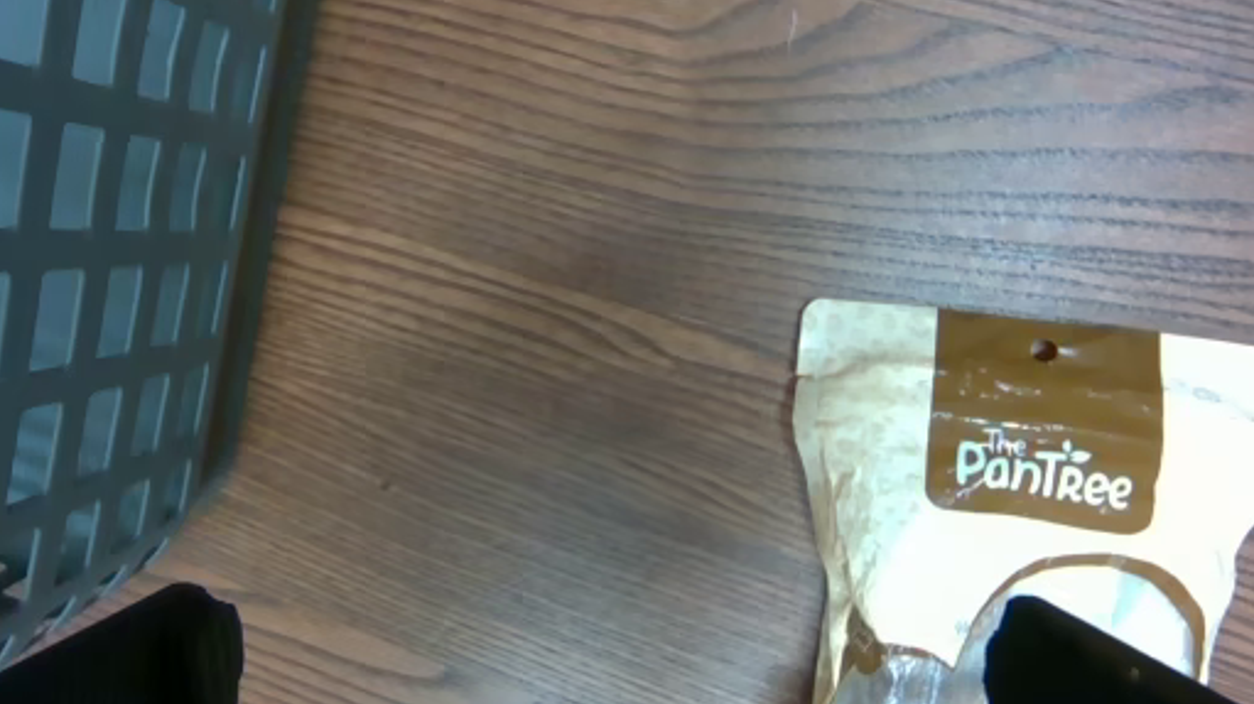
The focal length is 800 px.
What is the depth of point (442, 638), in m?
0.323
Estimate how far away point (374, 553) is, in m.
0.325
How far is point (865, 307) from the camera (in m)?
0.272
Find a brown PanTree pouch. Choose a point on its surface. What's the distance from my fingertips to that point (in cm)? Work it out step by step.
Where the fingertips would meet: at (597, 632), depth: about 9.5 cm
Brown PanTree pouch: at (1051, 459), depth: about 24.6 cm
Ahead = object depth - fingertip depth = 24.6 - 9.5 = 15.1 cm
Right of the fingertips: about 13.9 cm
Down from the fingertips: about 0.0 cm
Total distance = sqrt(ahead^2 + right^2 + down^2) = sqrt(15.1^2 + 13.9^2 + 0.0^2) = 20.5 cm
